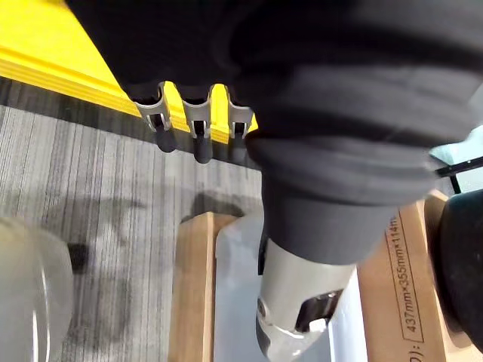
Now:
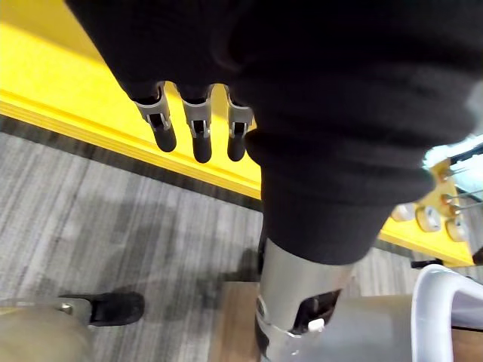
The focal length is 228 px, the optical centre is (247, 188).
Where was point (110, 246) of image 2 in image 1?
[47, 199]
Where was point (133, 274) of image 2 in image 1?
[81, 224]
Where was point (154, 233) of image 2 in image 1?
[96, 182]
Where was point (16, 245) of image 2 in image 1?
out of view
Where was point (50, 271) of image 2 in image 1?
out of view
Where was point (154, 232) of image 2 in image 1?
[96, 181]
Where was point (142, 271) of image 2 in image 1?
[90, 220]
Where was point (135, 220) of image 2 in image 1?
[71, 170]
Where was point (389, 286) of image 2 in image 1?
hidden
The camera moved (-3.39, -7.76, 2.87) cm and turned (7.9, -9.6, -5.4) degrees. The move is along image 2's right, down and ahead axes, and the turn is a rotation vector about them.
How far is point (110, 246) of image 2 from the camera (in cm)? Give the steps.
In image 1: (47, 199)
Lens distortion: small
Corrected for the turn = (47, 199) rotated by (-7.9, 9.6, 5.4) degrees = (103, 212)
Parallax in y = 212 − 246 = -34 px
Pixels from centre = 212 − 188 = 24 px
Depth = (focal length × move down − pixels from centre × move ahead) ÷ parallax = (228 × (-7.76) − 24 × 2.87) ÷ (-34) = (-1769.28 − 68.88) ÷ (-34) = -1838.16 ÷ (-34) = 54.1 cm
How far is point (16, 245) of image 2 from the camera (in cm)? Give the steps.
In image 1: out of view, so can't triangulate
Depth by eye ≈ 45.8 cm
